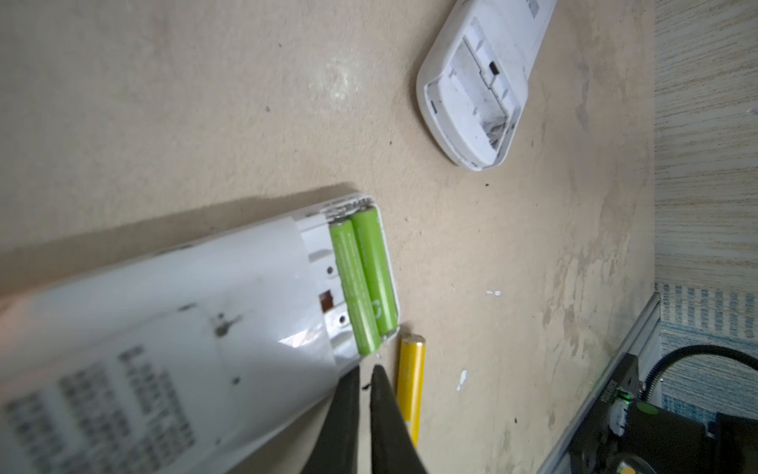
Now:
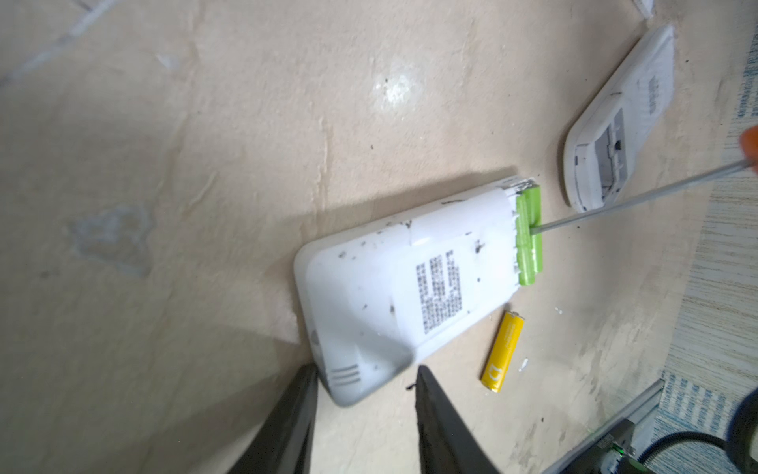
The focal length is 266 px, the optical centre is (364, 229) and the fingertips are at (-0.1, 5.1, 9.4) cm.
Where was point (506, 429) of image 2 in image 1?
[463, 464]
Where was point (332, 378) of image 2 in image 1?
out of view
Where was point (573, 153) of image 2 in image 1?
[427, 97]
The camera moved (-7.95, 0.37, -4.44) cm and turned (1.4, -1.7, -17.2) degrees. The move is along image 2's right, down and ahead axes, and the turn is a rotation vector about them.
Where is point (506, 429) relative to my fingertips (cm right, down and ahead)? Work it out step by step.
Match in image 1: (463, 464)
Lens distortion: small
With the camera's turn undone = (463, 464) rotated by (-1.4, 1.7, 17.2) degrees = (397, 498)
Shift in x = 397 - 506 = -109 px
Pixels from centre = 397 - 364 = 33 px
Depth = (focal length · move right - pixels from centre · move ahead) / shift = (266 · (-7.95) - 33 · (-4.44)) / (-109) = (-2114.7 - (-146.52)) / (-109) = -1968.18 / (-109) = 18.1 cm
Right of the camera ≈ 9.8 cm
Down from the camera ≈ 12.9 cm
From the fingertips = (right, down, depth) - fingertips = (9.8, 12.9, 18.1) - (-0.1, 5.1, 9.4) = (9.9, 7.8, 8.7) cm
If I closed now, would that point be between the fingertips? no
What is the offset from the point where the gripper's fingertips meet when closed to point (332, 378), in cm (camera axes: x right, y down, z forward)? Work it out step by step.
Match in image 1: out of view, so can't triangulate
Estimated depth ≈ 8.8 cm
Right of the camera ≈ -1.0 cm
Down from the camera ≈ 4.6 cm
From the fingertips = (right, down, depth) - fingertips = (-1.0, 4.6, 8.8) - (-0.1, 5.1, 9.4) = (-0.9, -0.5, -0.6) cm
If I closed now, would that point be between the fingertips? yes
